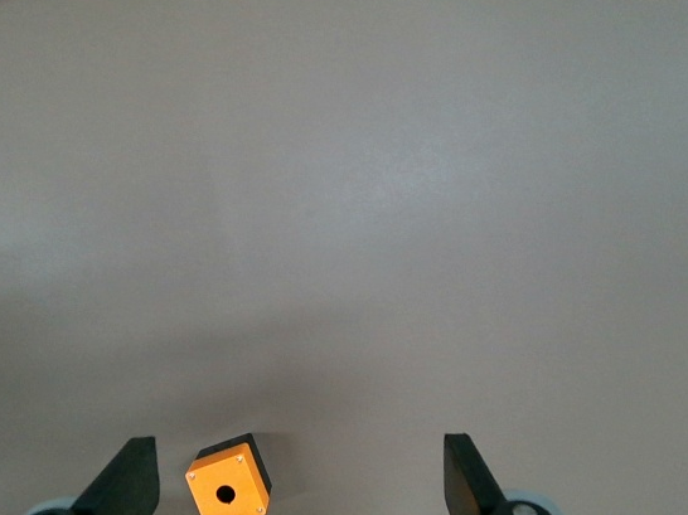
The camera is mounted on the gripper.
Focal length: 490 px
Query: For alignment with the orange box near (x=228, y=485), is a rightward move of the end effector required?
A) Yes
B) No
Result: B
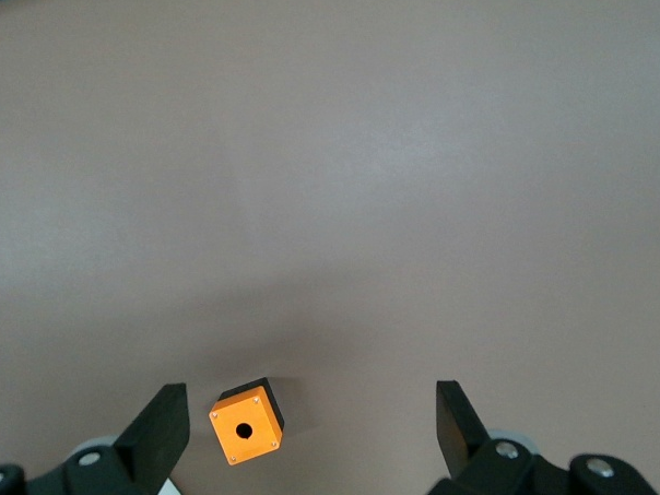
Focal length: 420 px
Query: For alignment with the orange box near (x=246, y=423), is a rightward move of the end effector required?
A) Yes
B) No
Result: B
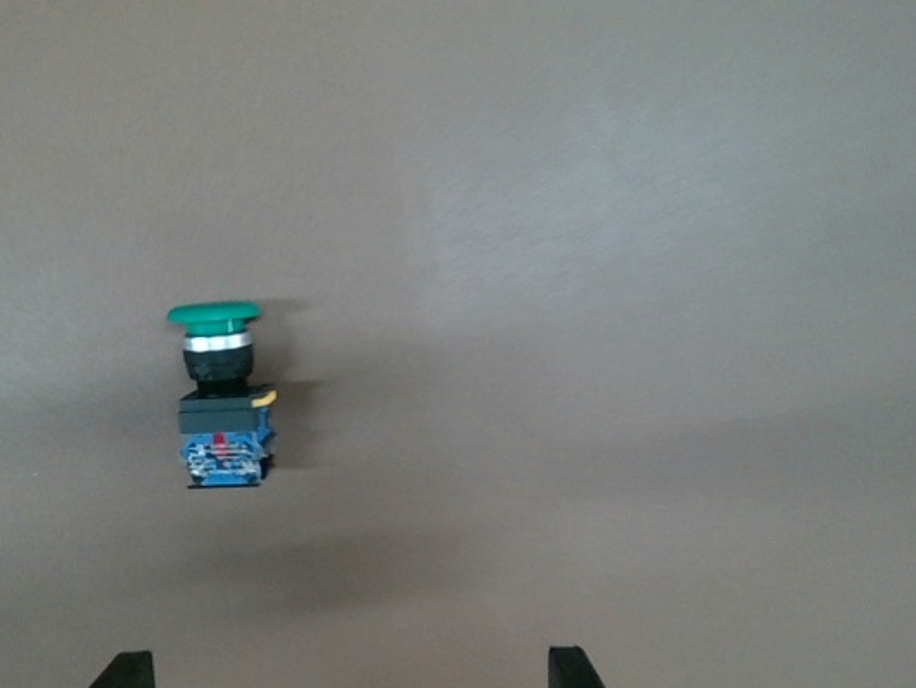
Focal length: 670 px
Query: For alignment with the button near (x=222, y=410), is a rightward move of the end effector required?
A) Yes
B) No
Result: B
